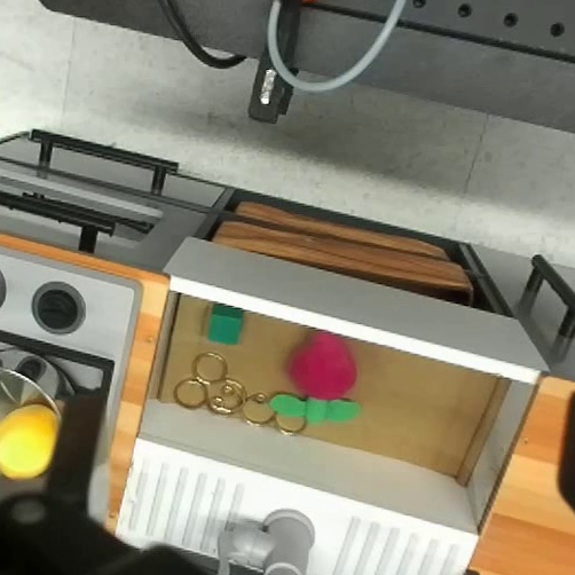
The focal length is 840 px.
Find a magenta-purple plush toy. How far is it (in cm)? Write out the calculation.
Pixel: (323, 368)
Opposite edges: (302, 347), (347, 392)
Span in pixels = √((347 - 302)² + (392 - 347)²) = 64 px
Real span ≈ 6.4 cm
Depth = focal length × real span / span in pixels = 840 × 6.4 / 64 = 84.0 cm
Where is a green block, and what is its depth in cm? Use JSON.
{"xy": [227, 316], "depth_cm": 83.2}
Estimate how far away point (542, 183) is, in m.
1.231
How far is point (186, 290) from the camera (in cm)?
77.5
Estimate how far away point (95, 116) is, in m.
1.338
